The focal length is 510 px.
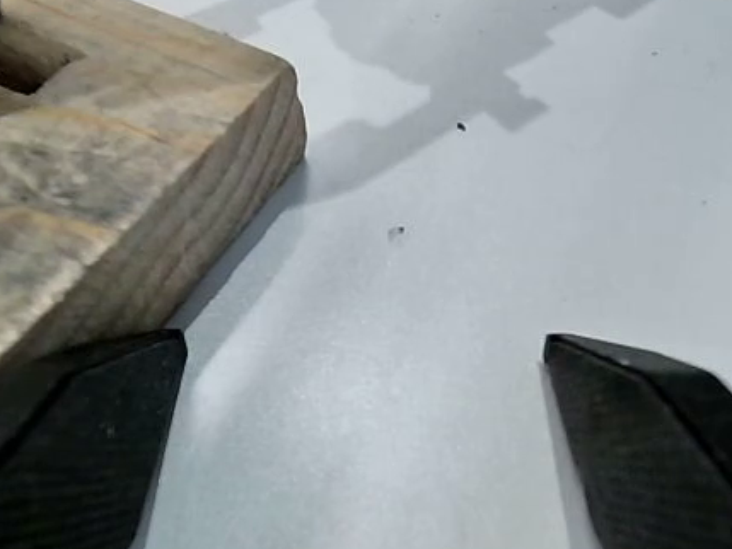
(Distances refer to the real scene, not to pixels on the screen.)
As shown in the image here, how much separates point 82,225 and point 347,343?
5.1cm

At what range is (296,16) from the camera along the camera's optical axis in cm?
16.8

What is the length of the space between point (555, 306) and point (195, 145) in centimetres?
7.9

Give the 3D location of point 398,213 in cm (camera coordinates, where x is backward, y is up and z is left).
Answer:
(-12.3, 1.4, -0.8)

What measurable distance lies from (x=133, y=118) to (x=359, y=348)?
0.198 ft

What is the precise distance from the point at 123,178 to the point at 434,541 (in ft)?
0.262

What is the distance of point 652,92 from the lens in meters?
0.152

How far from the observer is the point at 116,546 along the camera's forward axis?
6.9 cm

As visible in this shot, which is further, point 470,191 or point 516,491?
point 470,191

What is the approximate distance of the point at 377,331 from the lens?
10.5 cm

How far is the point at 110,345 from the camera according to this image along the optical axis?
0.076 metres

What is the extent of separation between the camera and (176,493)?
0.281 feet

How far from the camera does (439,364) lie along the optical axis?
10.2cm

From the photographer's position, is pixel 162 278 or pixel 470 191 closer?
pixel 162 278

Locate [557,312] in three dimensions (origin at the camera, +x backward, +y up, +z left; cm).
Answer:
(-11.0, -0.8, -4.0)

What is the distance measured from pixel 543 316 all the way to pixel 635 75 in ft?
0.299

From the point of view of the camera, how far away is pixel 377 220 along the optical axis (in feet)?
0.398

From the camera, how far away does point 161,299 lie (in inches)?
3.84

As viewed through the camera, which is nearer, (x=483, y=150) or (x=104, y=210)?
(x=104, y=210)

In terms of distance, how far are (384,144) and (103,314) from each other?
81 millimetres

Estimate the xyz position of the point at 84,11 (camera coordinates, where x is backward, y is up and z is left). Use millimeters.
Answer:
(-115, 57, 61)
